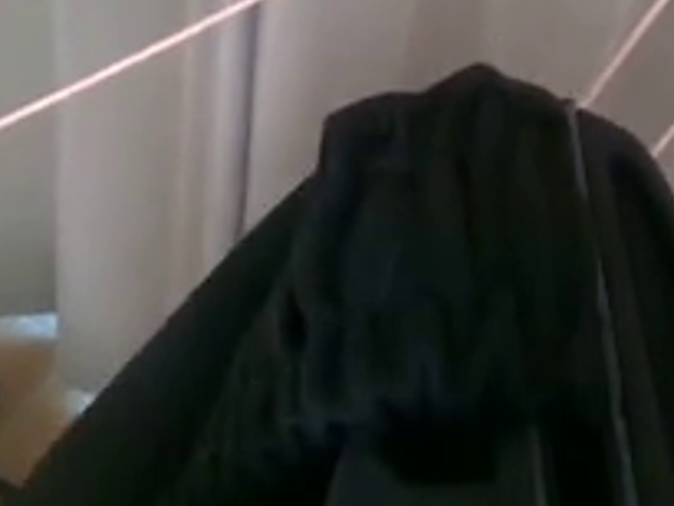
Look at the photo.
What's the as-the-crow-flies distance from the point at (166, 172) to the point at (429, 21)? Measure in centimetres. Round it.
About 43 cm apart.
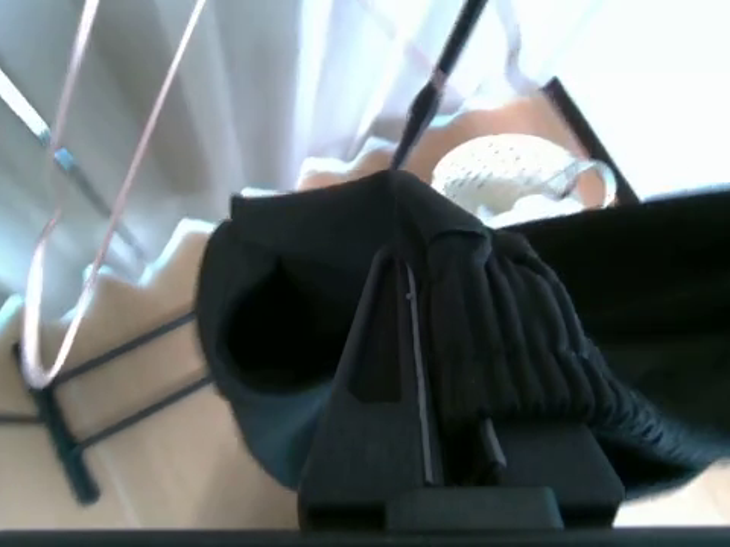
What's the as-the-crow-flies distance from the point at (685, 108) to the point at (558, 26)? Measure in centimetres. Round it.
About 42 cm apart.
